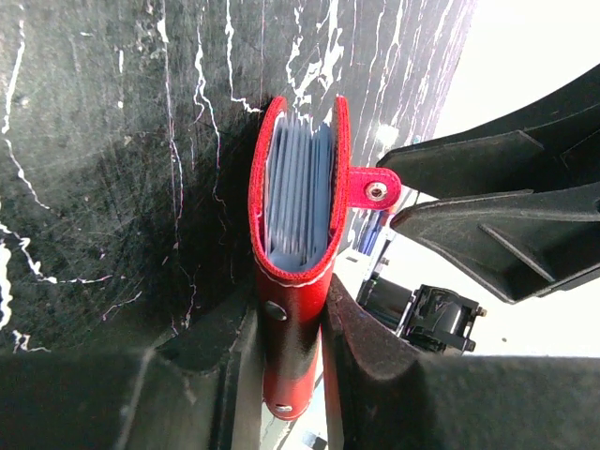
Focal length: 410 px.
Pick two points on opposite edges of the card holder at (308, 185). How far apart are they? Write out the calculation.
Real size ≈ 12.0 cm
Opposite edges: (286, 419), (339, 97)
Size in the image = √((339 − 286)² + (419 − 97)²) = 326 px
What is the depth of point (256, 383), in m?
0.11
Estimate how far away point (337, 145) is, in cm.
11.5
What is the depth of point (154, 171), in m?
0.10
